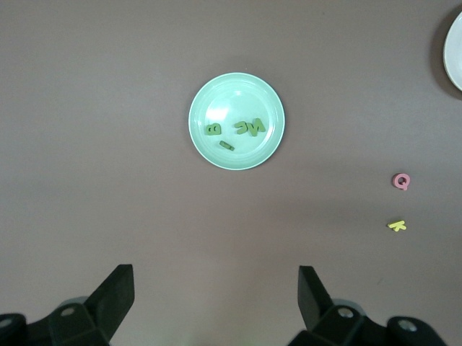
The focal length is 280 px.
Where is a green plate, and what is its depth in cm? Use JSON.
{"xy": [236, 112], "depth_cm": 59.8}
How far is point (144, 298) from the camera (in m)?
0.684
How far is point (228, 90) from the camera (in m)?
0.590
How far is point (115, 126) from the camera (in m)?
0.618
